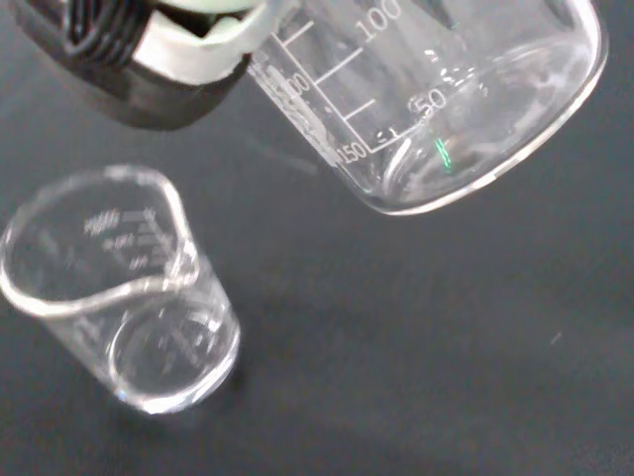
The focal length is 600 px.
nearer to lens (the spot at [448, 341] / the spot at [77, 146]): the spot at [448, 341]
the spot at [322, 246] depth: 33.3 cm
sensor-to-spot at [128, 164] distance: 39.6 cm
